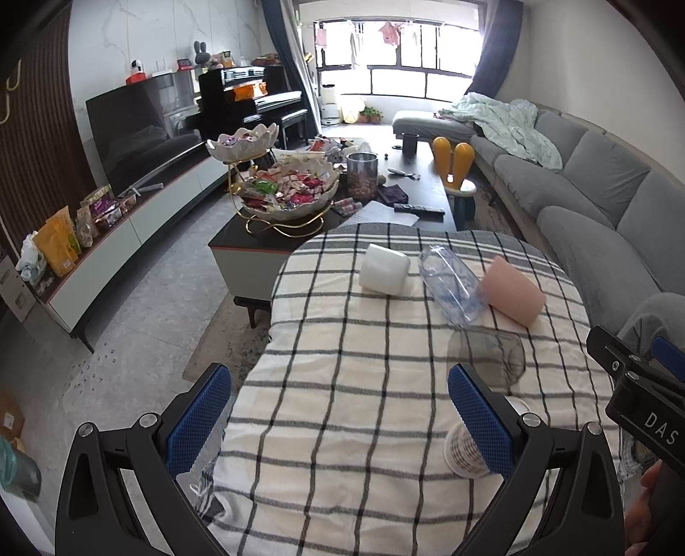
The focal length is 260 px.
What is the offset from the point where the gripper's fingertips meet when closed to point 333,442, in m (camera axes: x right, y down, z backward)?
(-0.007, 0.131, -0.123)

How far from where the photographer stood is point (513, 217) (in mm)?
1218

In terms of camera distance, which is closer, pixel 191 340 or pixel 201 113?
pixel 191 340

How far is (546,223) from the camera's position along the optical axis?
2.756 ft

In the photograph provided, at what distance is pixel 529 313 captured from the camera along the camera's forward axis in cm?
31.6

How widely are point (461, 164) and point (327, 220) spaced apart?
86.4 cm

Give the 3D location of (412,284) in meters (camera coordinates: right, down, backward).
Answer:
(0.118, -0.010, -0.416)

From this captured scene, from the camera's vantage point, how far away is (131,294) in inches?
45.37

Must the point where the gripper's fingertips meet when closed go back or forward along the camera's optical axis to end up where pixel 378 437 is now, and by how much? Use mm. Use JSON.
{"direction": "forward", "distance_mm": 125}

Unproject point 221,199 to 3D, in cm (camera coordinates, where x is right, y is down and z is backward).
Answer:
(-94.1, -72.5, -186.0)

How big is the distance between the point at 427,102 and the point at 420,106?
14.6 centimetres

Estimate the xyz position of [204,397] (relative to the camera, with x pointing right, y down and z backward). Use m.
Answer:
(-0.049, 0.038, -0.080)

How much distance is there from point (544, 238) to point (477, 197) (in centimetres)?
95.1

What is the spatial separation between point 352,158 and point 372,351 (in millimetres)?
664

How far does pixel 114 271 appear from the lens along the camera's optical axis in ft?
3.285

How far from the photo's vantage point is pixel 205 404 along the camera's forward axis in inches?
3.16

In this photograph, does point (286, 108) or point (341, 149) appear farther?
point (286, 108)

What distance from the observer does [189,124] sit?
177.8 centimetres

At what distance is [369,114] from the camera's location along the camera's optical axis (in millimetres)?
3776

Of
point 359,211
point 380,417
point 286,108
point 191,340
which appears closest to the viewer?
point 380,417

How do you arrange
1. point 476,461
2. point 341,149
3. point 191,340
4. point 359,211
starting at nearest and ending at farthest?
point 476,461, point 359,211, point 191,340, point 341,149

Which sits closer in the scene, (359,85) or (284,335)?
(284,335)

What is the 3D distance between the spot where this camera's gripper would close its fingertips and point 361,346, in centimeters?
21.6

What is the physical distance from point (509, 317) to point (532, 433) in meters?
0.370

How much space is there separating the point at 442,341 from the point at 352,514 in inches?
9.81

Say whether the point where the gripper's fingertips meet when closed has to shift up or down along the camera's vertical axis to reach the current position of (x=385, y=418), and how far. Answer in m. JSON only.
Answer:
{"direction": "down", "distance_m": 0.110}

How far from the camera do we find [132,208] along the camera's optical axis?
1086mm
